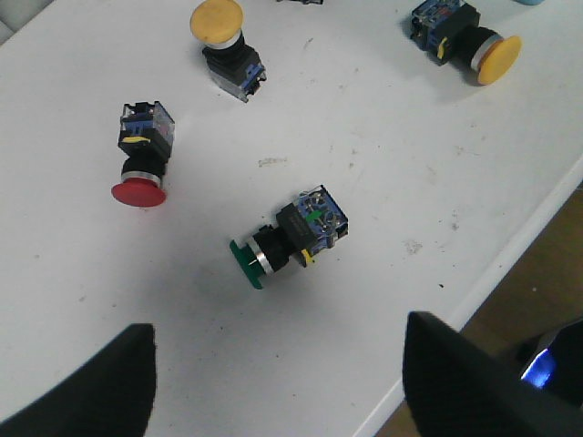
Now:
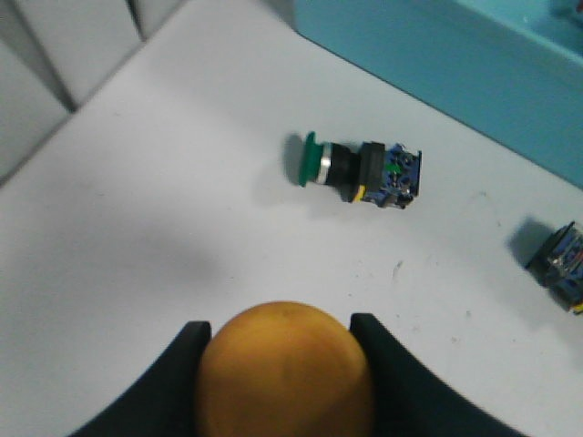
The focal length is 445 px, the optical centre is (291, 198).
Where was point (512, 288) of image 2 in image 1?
[396, 52]
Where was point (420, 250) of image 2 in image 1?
[328, 30]
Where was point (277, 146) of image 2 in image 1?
out of view
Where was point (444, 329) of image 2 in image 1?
[336, 81]
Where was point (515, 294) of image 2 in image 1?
[398, 56]
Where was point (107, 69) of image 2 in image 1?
out of view
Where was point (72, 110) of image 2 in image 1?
out of view
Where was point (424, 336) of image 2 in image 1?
[319, 85]
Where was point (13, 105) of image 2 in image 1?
out of view
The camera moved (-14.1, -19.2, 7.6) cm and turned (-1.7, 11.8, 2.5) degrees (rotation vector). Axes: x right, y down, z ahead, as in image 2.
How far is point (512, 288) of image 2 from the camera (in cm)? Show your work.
Match in image 1: (396, 52)
Lens distortion: small
Corrected for the turn = (396, 52) rotated by (1.7, -11.8, -2.5) degrees = (296, 39)
Shift in y = 39 - 288 = -249 px
Pixels from centre = 39 - 198 = -159 px
Depth = (focal length × move down - pixels from centre × move ahead) / shift = (445 × (-19.2) - (-159) × 7.6) / (-249) = (-8544 - (-1208.4)) / (-249) = -7335.6 / (-249) = 29.5 cm
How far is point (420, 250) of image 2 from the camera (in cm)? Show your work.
Match in image 1: (328, 30)
Lens distortion: small
Corrected for the turn = (328, 30) rotated by (1.7, -11.8, -2.5) degrees = (228, 14)
Shift in y = 14 - 250 = -236 px
Pixels from centre = 14 - 198 = -184 px
Depth = (focal length × move down - pixels from centre × move ahead) / shift = (445 × (-19.2) - (-184) × 7.6) / (-236) = (-8544 - (-1398.4)) / (-236) = -7145.6 / (-236) = 30.3 cm
